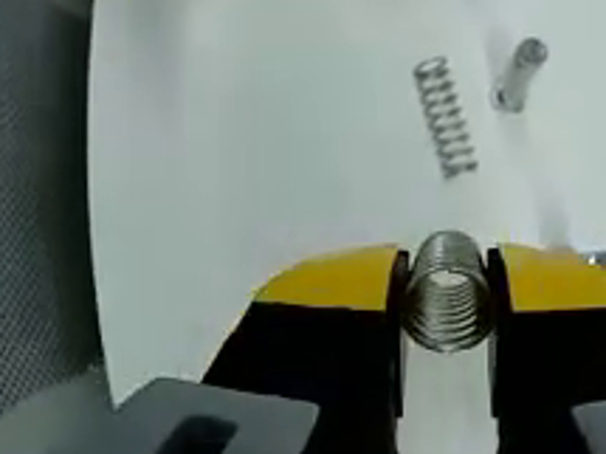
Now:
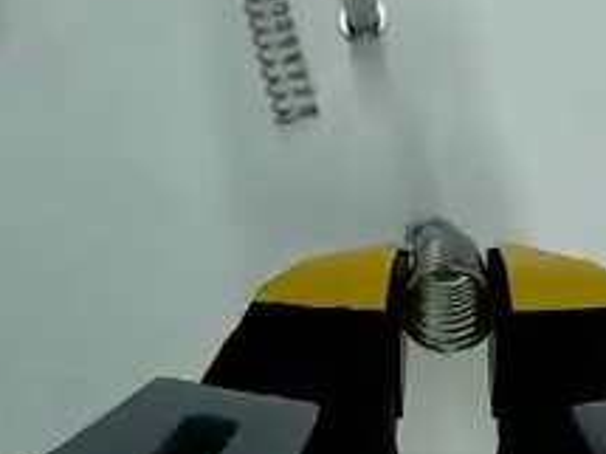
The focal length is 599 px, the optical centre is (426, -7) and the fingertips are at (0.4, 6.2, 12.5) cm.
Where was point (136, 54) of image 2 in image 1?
[318, 122]
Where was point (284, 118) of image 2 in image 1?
[452, 172]
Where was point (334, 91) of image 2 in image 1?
[486, 149]
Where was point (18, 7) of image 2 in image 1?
[189, 82]
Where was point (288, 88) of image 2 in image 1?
[456, 149]
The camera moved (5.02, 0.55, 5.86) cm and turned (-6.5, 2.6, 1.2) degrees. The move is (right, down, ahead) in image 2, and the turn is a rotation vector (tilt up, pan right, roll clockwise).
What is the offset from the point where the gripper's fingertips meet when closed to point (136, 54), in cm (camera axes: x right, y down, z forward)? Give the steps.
Match in image 1: (318, 122)
Lens distortion: too large to triangulate
Estimated depth ~ 20.6 cm
Right of the camera ~ -10.9 cm
Down from the camera ~ 2.3 cm
From the fingertips = (right, down, depth) - fingertips = (-10.9, 2.3, 20.6) - (0.4, 6.2, 12.5) = (-11.3, -3.9, 8.1) cm
Would the fingertips close on that exact spot? no
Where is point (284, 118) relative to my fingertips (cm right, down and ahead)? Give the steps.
Match in image 1: (452, 172)
Lens distortion: small
With the camera's turn undone = (452, 172) rotated by (6.5, -2.6, -1.2) degrees = (427, 100)
Parallax in x = 427 - 284 = 143 px
Pixels from centre = 427 - 426 = 1 px
Depth = (focal length * move right - pixels from centre * move ahead) / parallax = (599 * 5.02 - 1 * 5.86) / 143 = (3006.98 - 5.86) / 143 = 3001.12 / 143 = 21.0 cm
Right of the camera ~ -5.1 cm
Down from the camera ~ 4.5 cm
From the fingertips = (right, down, depth) - fingertips = (-5.1, 4.5, 21.0) - (0.4, 6.2, 12.5) = (-5.5, -1.7, 8.5) cm
Would the fingertips close on that exact spot? no
